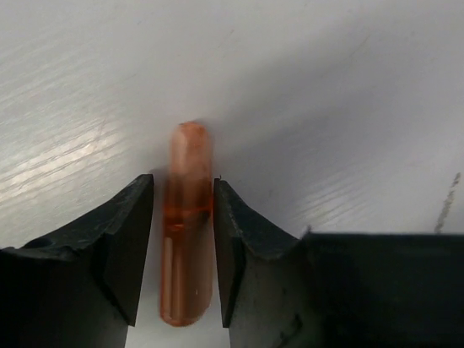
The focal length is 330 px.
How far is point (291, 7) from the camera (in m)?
0.149
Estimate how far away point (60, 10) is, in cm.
14.4
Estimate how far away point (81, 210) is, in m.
0.148
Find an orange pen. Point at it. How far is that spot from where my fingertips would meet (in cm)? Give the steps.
Where the fingertips would meet: at (180, 185), depth: about 14.9 cm
Orange pen: at (187, 244), depth: about 14.0 cm
Forward = object depth - fingertip depth = 14.0 - 14.9 = -0.9 cm
Right of the fingertips: about 0.3 cm
Down from the fingertips: about 2.4 cm
Distance = sqrt(forward^2 + right^2 + down^2) = sqrt((-0.9)^2 + 0.3^2 + 2.4^2) = 2.6 cm
